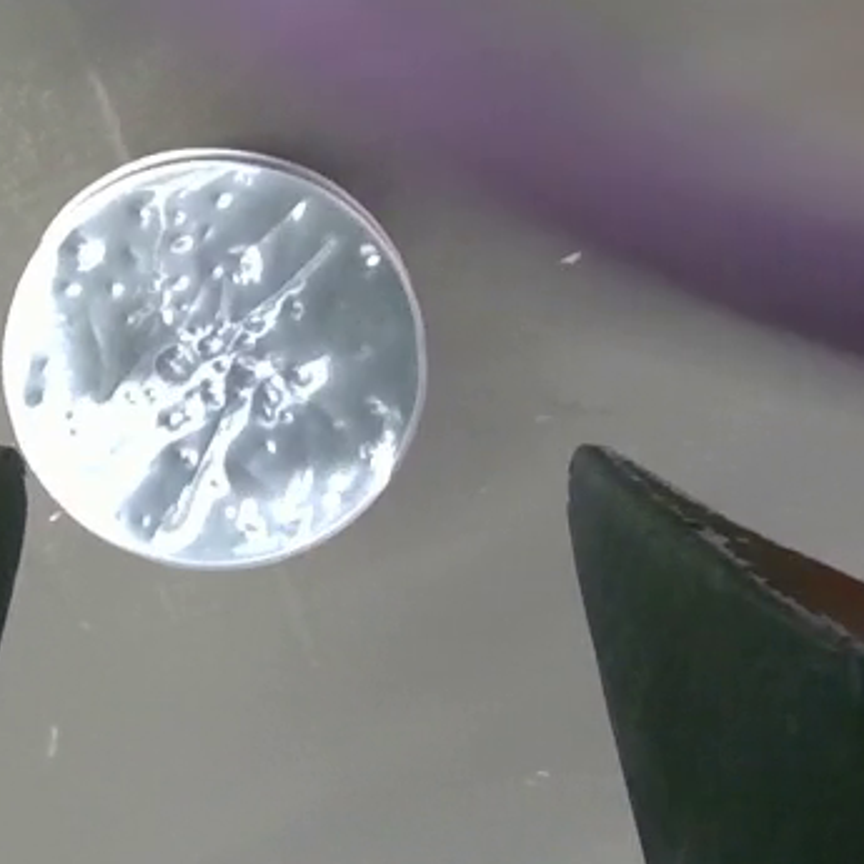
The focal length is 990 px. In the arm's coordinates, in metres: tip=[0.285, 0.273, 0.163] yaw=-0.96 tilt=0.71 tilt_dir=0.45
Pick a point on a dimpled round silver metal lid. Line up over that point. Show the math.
Dimpled round silver metal lid: pixel (216, 344)
Where the gripper would land: (268, 399)
Gap right in the image ≈ -0.011 m
Gap up in the image ≈ 0.011 m
Image right, in the arm's axes = (cos(yaw), sin(yaw)) = (cos(-0.96), sin(-0.96)) = (0.574, -0.819)
Image up, in the arm's axes = (-sin(yaw), cos(yaw)) = (0.819, 0.574)
Move = gap right × image right + gap up × image up = -0.011 × (0.574, -0.819) + 0.011 × (0.819, 0.574) = (0.003, 0.015) m
Goal = tip + move = (0.285, 0.273) + (0.003, 0.015) = (0.288, 0.288) m
Distance to move = √(0.003² + 0.015²) = 0.015 m
Lined up before the move (within 0.02 m)? 0.015 < 0.02, so yes
